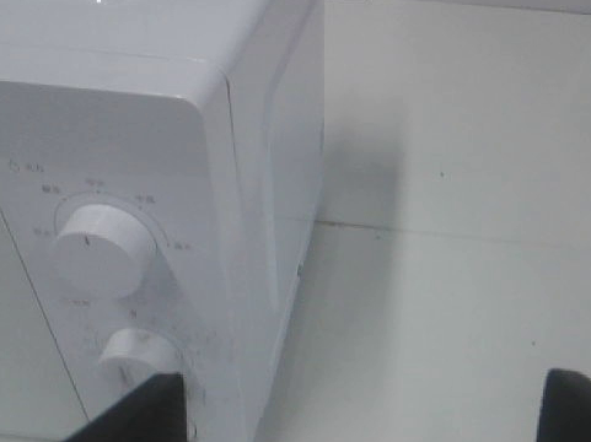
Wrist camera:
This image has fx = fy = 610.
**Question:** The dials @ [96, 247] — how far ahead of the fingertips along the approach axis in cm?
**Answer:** I'd say 13.5cm.

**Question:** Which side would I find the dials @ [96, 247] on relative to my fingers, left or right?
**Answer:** Left.

